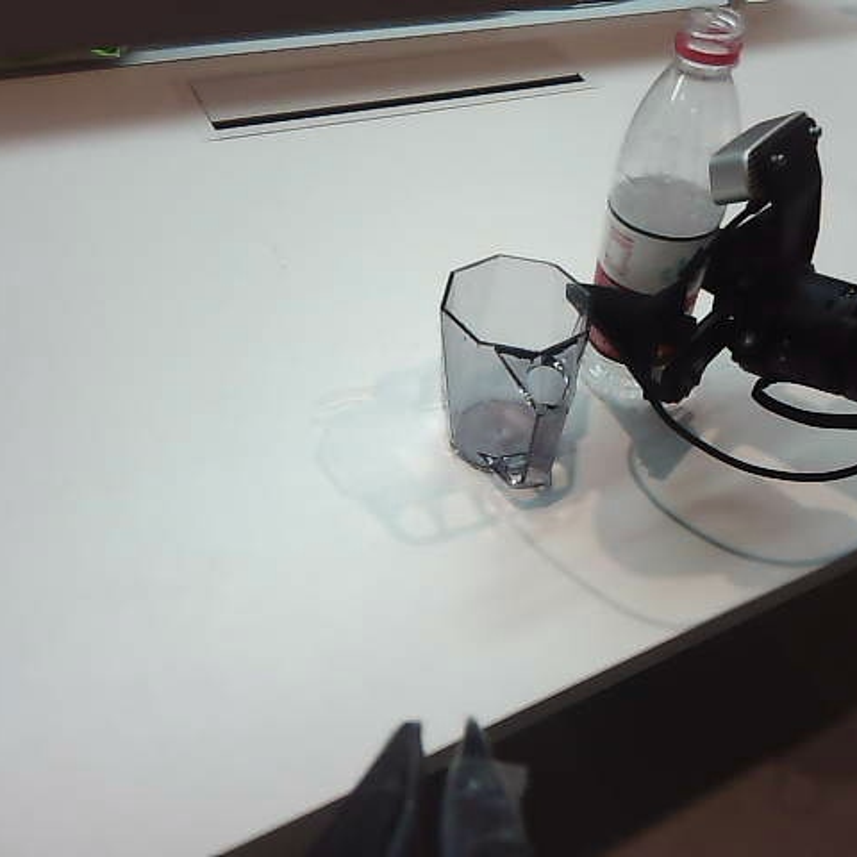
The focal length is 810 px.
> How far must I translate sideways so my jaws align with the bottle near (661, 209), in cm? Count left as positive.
-7.8
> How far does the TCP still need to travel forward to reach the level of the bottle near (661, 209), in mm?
353
